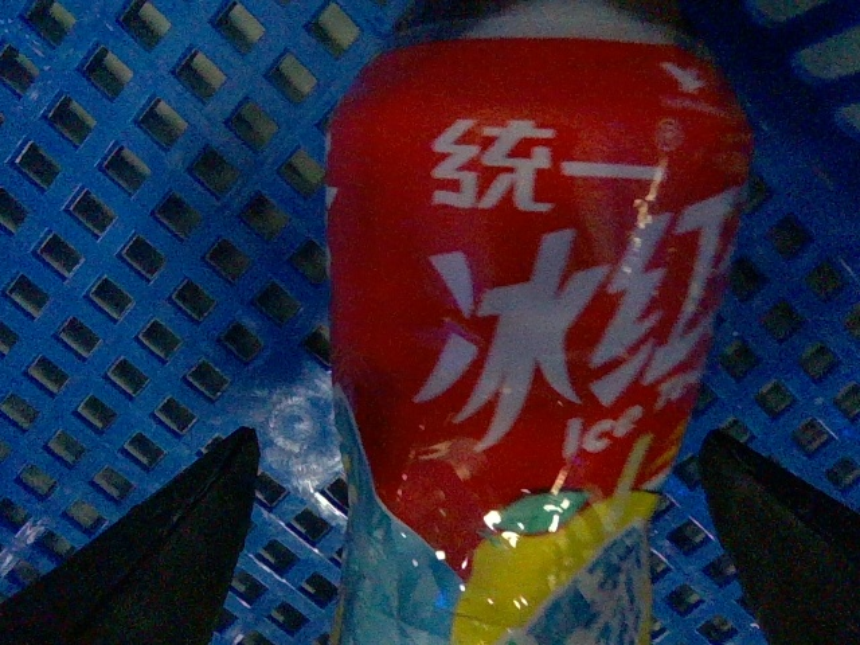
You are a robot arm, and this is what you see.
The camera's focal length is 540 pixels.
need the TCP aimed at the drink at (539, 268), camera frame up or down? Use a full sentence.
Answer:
In my own camera frame, to point at the drink at (539, 268) I have to go up.
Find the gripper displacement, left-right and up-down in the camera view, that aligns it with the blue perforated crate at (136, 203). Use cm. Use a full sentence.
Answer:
The in-plane displacement between the gripper axis and the blue perforated crate at (136, 203) amounts to 7.3 cm left and 3.5 cm up.
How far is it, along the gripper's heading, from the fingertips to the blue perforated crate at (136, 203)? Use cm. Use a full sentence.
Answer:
Projected onto the approach axis, the distance from the fingertips to the blue perforated crate at (136, 203) comes to 3.9 cm.
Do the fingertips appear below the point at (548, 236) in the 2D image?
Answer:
Yes.
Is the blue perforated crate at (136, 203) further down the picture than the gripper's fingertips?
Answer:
No.
